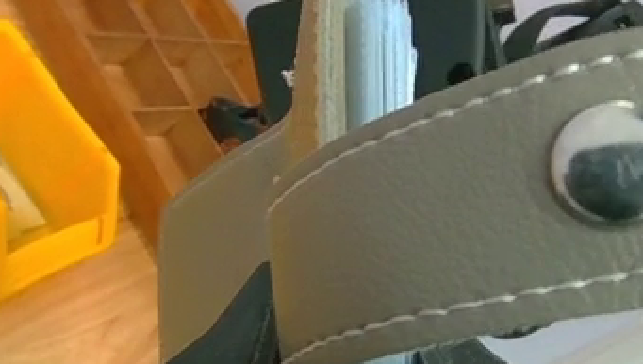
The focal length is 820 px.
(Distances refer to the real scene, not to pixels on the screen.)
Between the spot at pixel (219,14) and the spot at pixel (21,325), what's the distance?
48.4 centimeters.

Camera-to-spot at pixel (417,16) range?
23.0 centimeters.

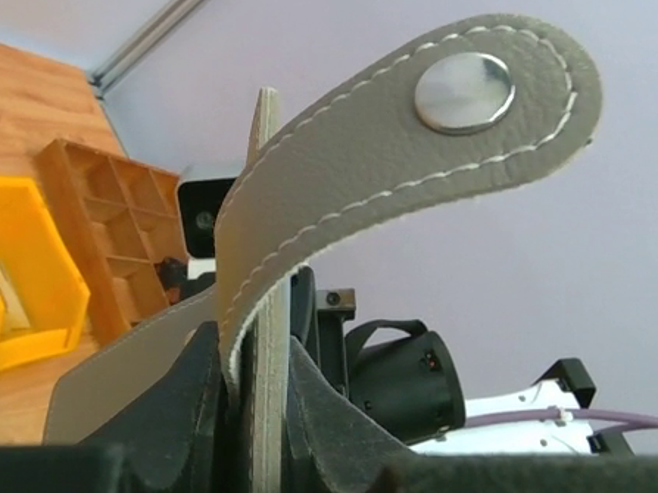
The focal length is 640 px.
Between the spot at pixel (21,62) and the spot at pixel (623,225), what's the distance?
83.3 centimeters.

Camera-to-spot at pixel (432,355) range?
34.4 centimeters.

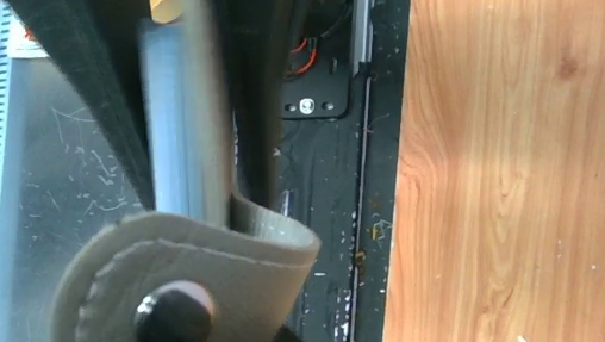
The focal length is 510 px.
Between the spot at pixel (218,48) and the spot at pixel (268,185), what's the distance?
3.5 centimeters.

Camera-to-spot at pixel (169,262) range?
5.8 centimeters.

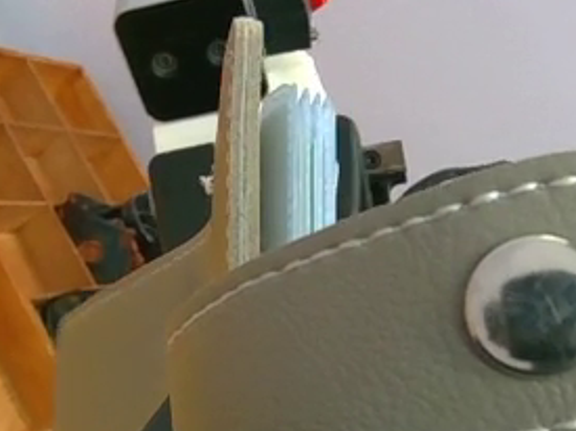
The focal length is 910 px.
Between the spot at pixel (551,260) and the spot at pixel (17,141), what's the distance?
74.8 centimeters.

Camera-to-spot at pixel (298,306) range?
8.2 centimeters.

